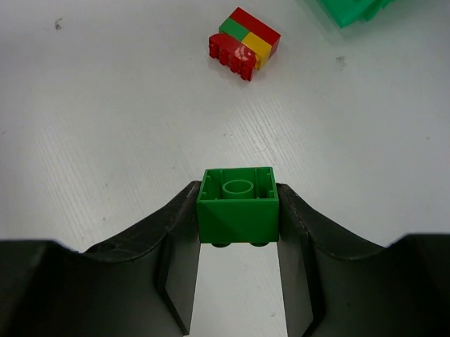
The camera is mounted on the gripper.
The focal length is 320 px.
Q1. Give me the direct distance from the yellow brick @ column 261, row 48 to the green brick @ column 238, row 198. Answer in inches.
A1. 10.6 inches

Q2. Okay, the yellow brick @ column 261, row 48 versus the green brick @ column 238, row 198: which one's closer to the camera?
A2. The green brick

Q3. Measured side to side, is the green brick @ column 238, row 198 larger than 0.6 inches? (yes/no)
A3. Yes

